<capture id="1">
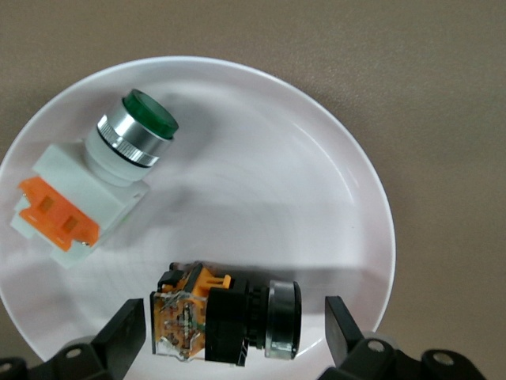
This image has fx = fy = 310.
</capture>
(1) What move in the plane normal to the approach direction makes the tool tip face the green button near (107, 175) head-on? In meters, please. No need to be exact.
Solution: Go 0.05m left and 0.07m up.
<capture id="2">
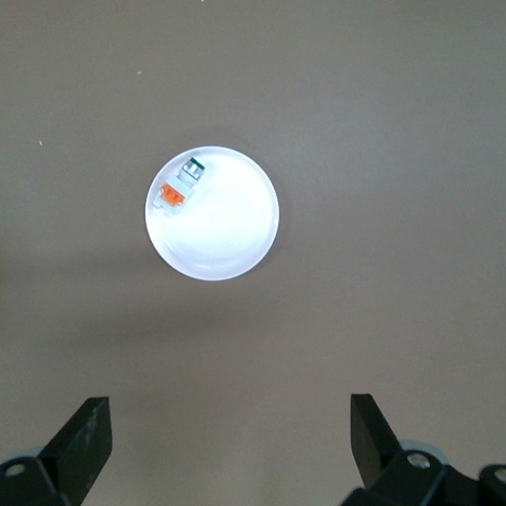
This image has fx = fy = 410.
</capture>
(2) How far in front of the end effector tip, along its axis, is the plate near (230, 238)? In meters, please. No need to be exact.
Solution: 0.42m in the pointing direction.
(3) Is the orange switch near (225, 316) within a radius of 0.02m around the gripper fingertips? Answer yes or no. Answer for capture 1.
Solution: no
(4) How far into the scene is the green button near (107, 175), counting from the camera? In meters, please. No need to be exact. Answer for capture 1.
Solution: Somewhere near 0.12m.
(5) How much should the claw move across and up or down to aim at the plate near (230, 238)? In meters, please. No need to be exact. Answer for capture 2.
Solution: Move 0.02m left and 0.04m up.
